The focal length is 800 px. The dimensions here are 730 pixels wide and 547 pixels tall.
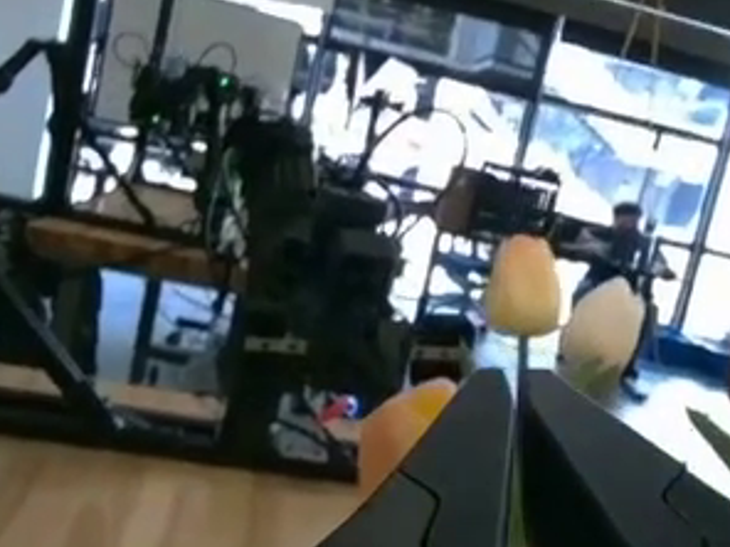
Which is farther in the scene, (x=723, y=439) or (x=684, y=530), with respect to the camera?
(x=723, y=439)

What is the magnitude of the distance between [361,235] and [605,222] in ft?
14.16

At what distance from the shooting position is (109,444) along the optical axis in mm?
817

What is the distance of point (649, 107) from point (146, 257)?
12.942 ft

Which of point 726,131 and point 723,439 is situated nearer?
point 723,439

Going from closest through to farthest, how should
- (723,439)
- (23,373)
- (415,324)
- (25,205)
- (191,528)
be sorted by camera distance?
(723,439)
(415,324)
(191,528)
(23,373)
(25,205)

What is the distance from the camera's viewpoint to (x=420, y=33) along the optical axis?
4.93 m

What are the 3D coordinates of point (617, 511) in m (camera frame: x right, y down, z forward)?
(0.022, 0.020, 0.066)

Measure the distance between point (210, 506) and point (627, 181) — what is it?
15.256 ft

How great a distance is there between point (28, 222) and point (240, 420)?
46.82 inches

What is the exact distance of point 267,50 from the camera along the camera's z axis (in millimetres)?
4669

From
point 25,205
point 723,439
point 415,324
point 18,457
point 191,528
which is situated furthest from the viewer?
point 25,205

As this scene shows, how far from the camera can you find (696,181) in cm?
490.7

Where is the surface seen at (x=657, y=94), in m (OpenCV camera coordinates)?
(1.836, -1.123, 4.866)

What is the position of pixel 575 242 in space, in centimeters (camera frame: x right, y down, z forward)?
(122.9, -18.0, 456.2)

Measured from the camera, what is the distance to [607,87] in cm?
488.5

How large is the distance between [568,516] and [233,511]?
710mm

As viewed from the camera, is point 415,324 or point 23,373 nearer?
point 415,324

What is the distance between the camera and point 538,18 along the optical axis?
4.86 meters

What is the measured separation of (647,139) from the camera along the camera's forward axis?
4.91 m

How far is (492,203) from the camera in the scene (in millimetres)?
4297

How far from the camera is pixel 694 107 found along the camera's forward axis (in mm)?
4851
